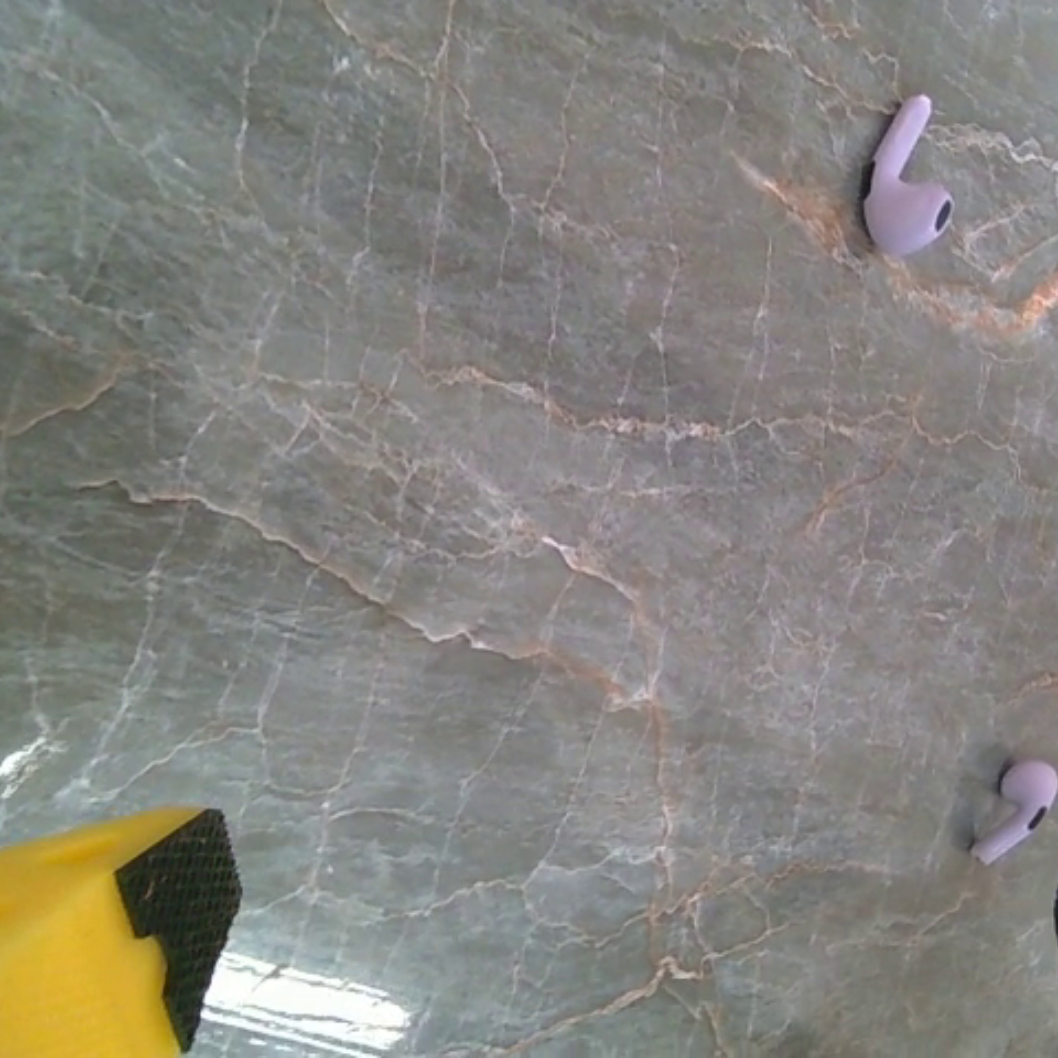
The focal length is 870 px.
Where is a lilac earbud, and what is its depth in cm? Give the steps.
Location: (1030, 783)
Edge pixels: (991, 862), (1041, 762)
Apparent size = √((1041 - 991)² + (862 - 762)²) = 112 px
Real size ≈ 3.1 cm
Depth = focal length × real size / apparent size = 870 × 3.1 / 112 = 24.1 cm
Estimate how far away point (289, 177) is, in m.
0.12
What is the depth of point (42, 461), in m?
0.11
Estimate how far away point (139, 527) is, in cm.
11.9
